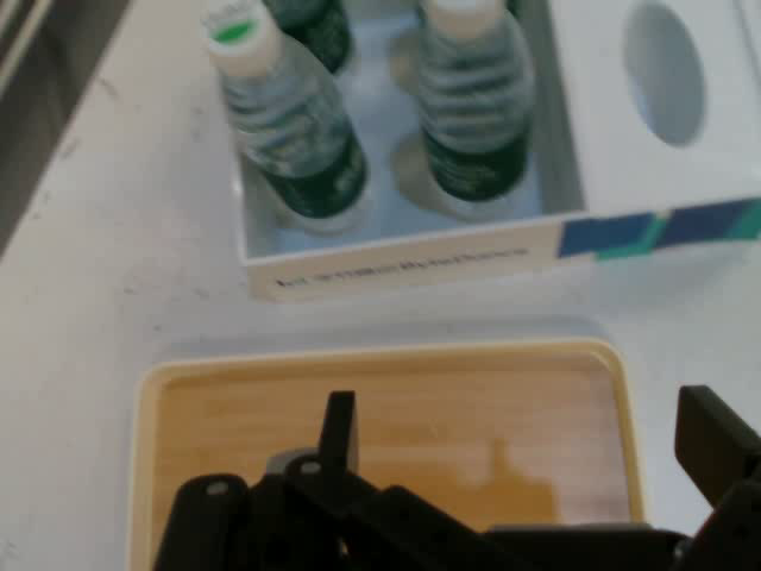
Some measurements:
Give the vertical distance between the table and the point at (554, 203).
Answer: Its height is 1.8 cm.
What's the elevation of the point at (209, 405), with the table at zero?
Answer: Its height is 0.0 cm.
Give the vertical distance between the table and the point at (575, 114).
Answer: It's 7.6 cm up.
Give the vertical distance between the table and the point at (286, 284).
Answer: It's 3.7 cm up.
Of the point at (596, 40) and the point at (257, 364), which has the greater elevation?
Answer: The point at (596, 40) is higher.
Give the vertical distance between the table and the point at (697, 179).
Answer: Its height is 7.2 cm.
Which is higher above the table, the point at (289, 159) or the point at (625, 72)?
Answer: The point at (289, 159) is higher.
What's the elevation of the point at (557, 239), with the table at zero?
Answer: Its height is 4.5 cm.
